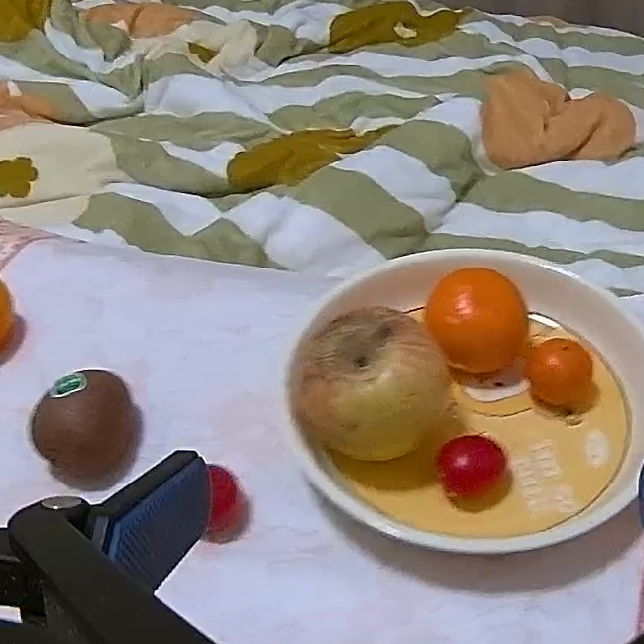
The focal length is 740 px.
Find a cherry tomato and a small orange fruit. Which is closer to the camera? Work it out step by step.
Cherry tomato: pixel (472, 465), depth ≈ 33.4 cm
Small orange fruit: pixel (478, 317), depth ≈ 38.7 cm
Comparison: 33.4 < 38.7
Closer: cherry tomato
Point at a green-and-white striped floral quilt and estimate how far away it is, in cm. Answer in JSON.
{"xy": [296, 121], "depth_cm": 100.8}
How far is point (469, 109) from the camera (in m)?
0.926
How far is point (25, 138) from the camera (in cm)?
90.6
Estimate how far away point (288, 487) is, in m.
0.355
